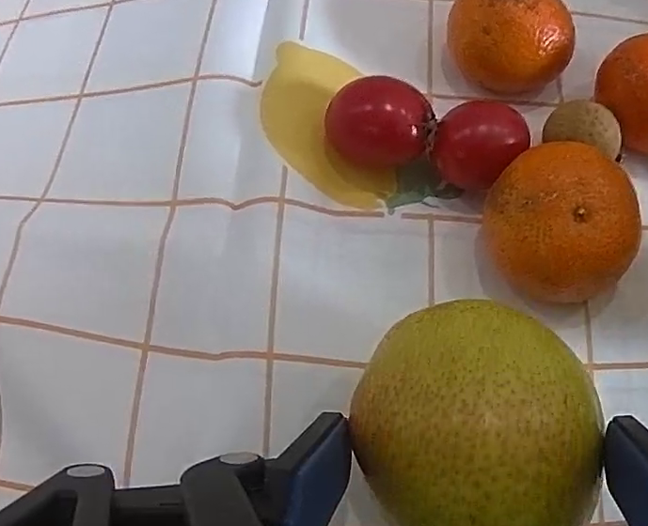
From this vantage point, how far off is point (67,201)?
229mm.

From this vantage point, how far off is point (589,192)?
186mm.

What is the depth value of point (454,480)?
126mm.

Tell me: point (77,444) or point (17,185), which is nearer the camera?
Point (77,444).

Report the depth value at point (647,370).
202mm.

